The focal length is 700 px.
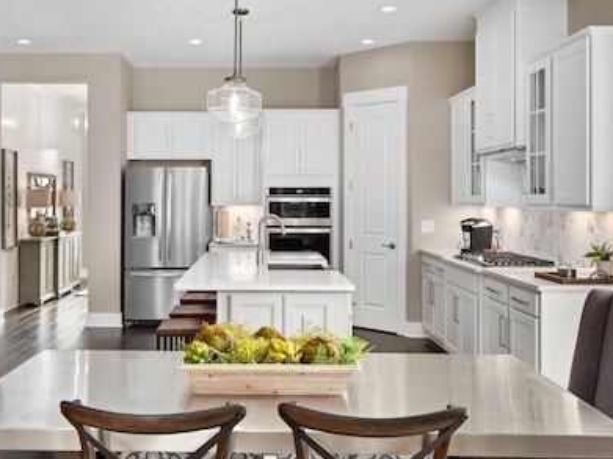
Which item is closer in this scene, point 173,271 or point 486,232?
point 486,232

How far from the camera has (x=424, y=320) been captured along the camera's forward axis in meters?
6.86

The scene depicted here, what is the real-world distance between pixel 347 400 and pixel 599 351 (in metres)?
0.97

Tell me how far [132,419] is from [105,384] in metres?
0.61

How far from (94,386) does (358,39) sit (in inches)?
215

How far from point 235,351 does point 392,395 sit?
46cm

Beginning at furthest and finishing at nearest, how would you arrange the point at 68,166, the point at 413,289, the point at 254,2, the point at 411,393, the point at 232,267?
the point at 68,166 → the point at 413,289 → the point at 254,2 → the point at 232,267 → the point at 411,393

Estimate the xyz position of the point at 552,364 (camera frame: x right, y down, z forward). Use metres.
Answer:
(1.40, 0.77, 4.06)

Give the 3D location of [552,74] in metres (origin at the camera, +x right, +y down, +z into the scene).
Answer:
(1.57, -0.99, 4.62)

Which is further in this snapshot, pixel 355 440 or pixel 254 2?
pixel 254 2

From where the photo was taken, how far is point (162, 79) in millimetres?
8062

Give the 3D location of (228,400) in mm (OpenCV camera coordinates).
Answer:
(-216, 470, 1894)

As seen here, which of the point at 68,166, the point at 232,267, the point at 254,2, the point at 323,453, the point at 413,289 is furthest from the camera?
the point at 68,166

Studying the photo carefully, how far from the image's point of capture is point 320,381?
1.92 m

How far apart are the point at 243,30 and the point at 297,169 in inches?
70.0

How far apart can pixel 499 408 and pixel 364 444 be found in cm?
46

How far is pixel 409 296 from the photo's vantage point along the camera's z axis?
6.98 metres

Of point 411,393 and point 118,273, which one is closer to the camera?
point 411,393

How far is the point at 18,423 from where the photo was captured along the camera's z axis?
167 centimetres

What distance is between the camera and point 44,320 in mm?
7728

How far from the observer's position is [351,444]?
163 cm

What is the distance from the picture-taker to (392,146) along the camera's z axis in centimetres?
709

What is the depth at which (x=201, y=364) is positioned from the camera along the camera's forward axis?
6.25 feet
